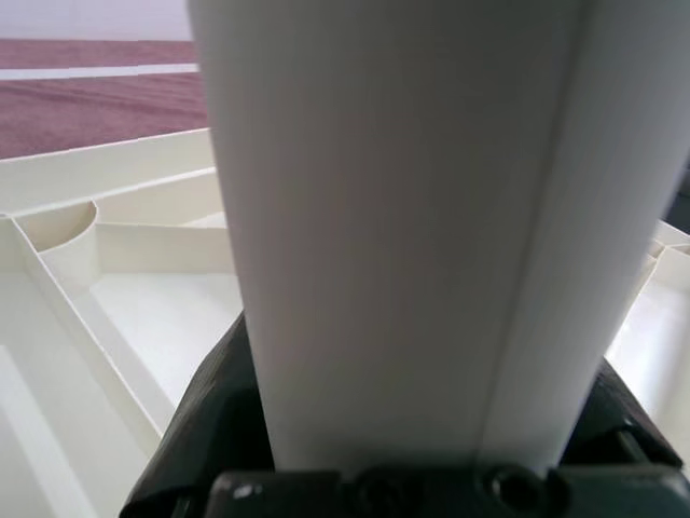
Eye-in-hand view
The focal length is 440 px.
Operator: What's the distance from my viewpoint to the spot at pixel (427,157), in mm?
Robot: About 47 millimeters.
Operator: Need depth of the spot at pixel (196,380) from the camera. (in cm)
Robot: About 7.3 centimeters.
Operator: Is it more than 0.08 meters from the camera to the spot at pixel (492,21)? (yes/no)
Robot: No.
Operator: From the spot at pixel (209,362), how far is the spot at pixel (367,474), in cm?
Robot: About 3.3 centimeters.
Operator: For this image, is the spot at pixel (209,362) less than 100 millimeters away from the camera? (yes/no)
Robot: Yes.
